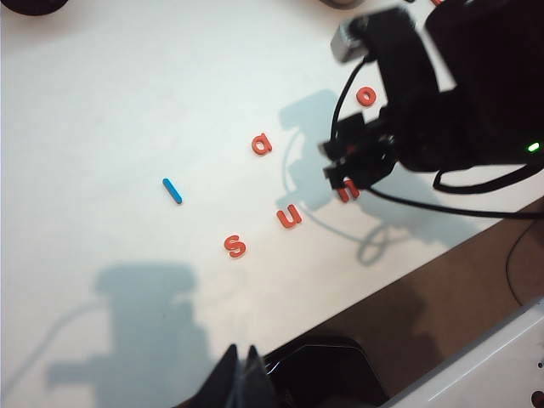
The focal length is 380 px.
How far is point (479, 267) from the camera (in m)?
1.237
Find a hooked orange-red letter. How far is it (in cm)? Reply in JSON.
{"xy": [236, 246], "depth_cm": 42.1}
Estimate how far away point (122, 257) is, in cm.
40.0
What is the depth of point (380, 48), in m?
0.289
